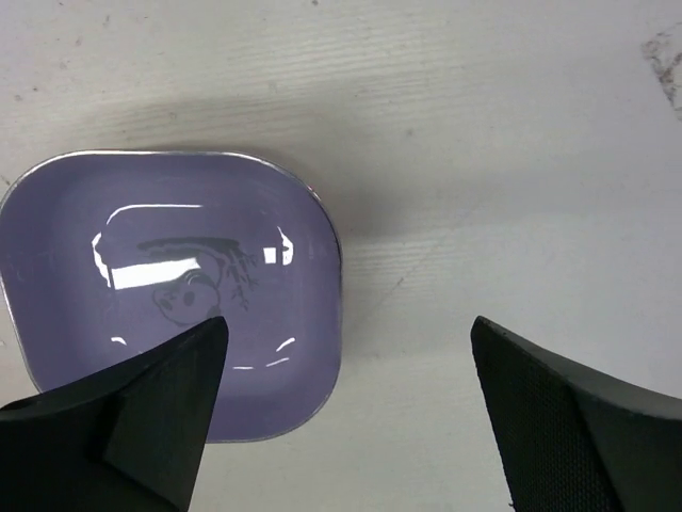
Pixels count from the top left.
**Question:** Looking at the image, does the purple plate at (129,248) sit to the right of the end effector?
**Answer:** No

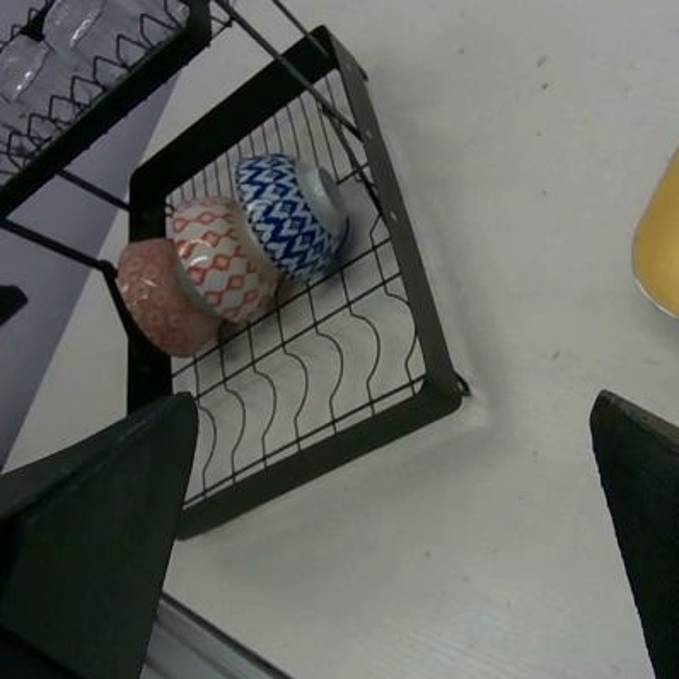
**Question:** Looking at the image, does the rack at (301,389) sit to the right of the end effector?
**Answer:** No

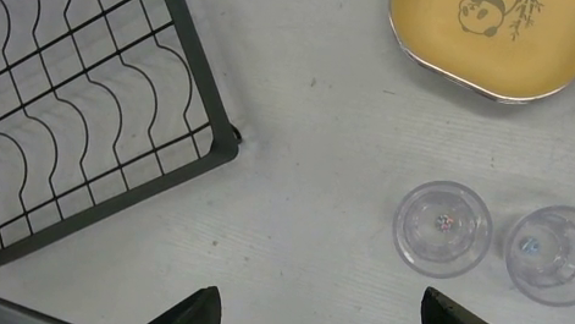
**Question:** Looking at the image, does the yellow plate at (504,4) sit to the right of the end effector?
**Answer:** Yes

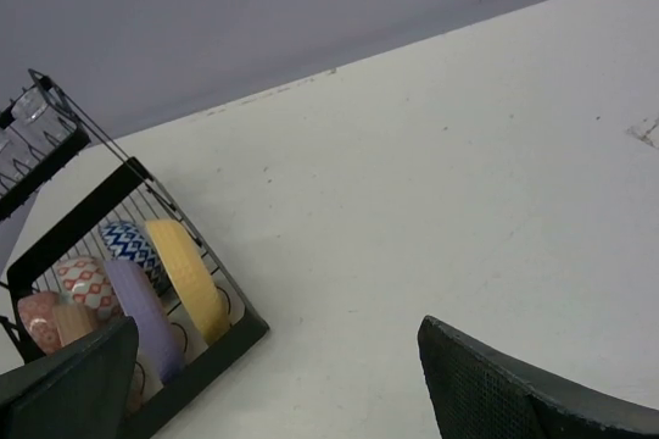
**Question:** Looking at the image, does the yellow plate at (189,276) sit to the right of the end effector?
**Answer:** No

